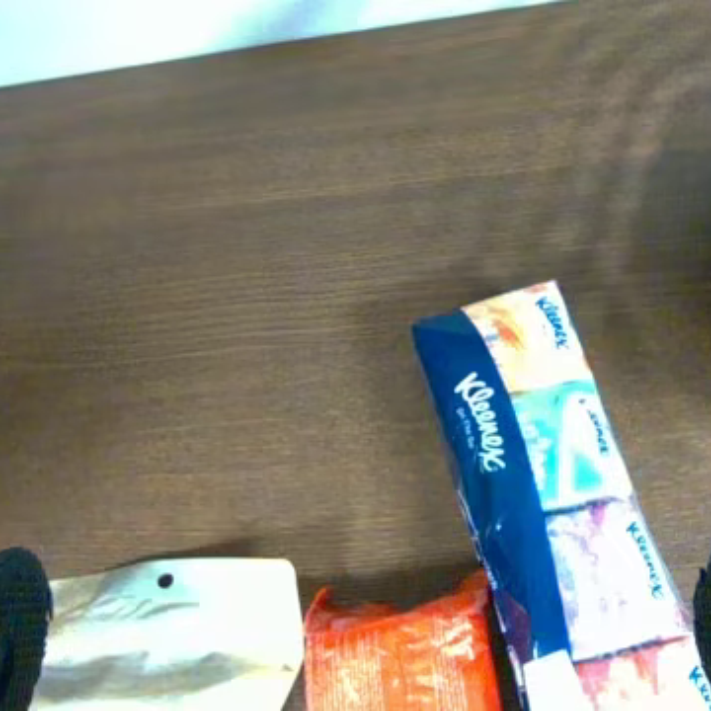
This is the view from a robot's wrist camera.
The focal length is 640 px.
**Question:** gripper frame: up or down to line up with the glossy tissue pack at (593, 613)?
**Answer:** down

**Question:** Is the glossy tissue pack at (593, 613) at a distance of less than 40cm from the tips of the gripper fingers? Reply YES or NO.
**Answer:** YES

